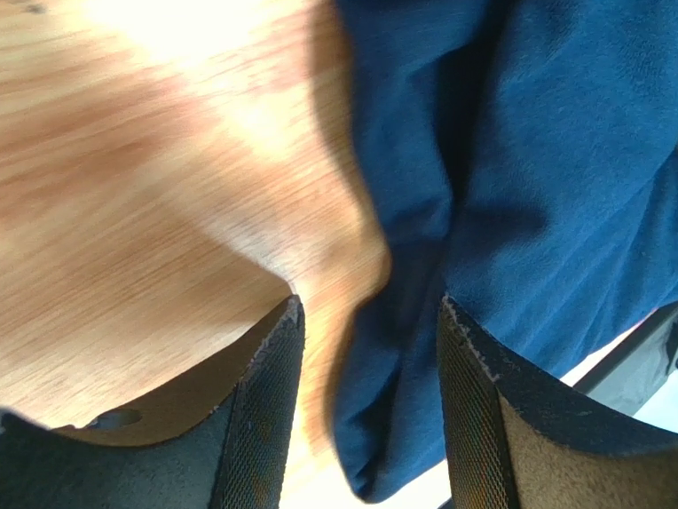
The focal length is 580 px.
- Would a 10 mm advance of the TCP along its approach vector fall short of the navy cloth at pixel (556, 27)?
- Yep
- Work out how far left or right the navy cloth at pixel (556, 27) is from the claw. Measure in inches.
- 1.6 in right
